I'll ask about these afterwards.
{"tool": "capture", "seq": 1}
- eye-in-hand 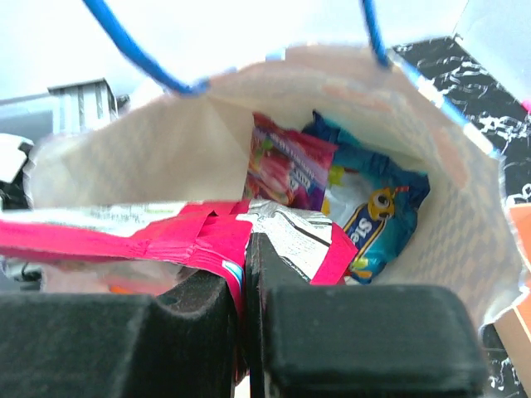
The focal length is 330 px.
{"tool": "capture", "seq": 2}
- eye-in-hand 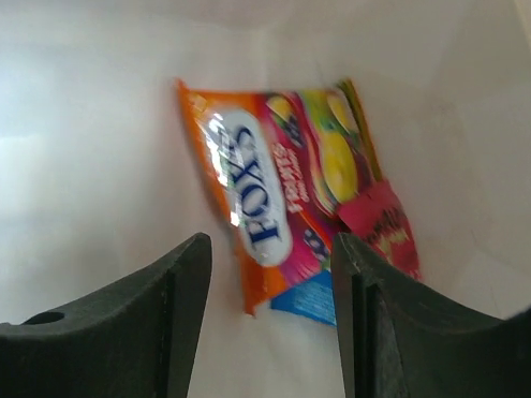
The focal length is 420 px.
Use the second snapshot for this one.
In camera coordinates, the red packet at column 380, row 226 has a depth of 30.0 cm.
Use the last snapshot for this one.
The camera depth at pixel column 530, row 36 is 25.4 cm.
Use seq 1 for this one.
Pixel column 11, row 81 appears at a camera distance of 52.9 cm.
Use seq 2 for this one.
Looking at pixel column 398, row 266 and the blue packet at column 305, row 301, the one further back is pixel column 398, row 266.
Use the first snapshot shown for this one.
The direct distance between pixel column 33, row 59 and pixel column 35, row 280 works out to 35.5 cm.
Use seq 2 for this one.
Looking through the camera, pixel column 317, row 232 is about 27.4 cm away.
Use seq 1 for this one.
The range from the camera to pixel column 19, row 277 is 38.8 cm.
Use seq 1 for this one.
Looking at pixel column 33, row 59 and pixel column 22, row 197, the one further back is pixel column 33, row 59.
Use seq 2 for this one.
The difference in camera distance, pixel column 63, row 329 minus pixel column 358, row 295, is -3.4 cm.
